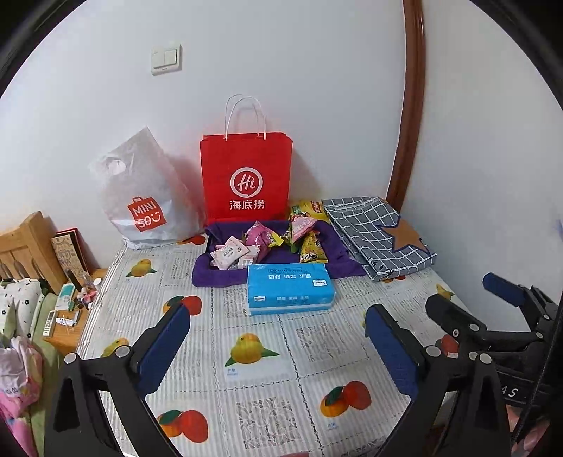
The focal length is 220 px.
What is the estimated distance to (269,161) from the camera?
0.514m

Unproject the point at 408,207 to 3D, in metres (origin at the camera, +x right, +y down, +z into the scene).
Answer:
(0.508, -0.139, 0.722)

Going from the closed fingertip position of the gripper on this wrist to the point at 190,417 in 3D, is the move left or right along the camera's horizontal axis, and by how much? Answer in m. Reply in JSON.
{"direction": "left", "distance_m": 0.123}

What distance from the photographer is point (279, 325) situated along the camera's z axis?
36.9 cm

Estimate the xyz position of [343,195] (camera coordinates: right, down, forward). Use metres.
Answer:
(0.240, -0.175, 0.754)

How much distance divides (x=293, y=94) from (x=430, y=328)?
27.16 inches

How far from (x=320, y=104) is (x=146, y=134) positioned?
0.492 meters

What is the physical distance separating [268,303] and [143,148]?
42.0cm

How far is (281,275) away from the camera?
391mm

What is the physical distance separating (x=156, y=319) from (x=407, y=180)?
0.901 m

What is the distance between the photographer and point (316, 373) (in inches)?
11.34

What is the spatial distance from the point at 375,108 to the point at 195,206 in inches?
26.37

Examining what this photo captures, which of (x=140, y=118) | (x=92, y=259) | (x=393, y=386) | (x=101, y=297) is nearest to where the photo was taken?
(x=393, y=386)

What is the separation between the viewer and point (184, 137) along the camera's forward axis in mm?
523

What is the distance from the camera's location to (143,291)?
40.5 cm

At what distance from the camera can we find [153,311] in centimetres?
36.7

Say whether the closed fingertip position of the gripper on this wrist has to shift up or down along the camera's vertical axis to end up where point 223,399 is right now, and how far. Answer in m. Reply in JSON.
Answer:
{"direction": "down", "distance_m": 0.190}

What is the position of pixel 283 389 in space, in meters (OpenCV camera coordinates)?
(0.009, 0.216, 0.267)

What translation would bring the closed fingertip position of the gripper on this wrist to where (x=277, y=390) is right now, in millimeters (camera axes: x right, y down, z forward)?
(0, 181, 135)

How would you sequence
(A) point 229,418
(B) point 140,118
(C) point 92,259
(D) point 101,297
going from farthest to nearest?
(C) point 92,259 → (B) point 140,118 → (D) point 101,297 → (A) point 229,418

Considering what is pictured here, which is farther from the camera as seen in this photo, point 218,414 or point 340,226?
point 340,226

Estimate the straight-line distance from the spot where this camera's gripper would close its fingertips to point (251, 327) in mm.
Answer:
264

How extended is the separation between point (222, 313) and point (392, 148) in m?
0.782

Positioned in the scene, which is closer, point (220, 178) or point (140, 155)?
point (140, 155)

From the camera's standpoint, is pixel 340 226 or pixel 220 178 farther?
pixel 340 226

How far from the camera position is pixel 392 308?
40.0 centimetres

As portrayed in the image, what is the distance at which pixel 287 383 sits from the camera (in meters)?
0.275
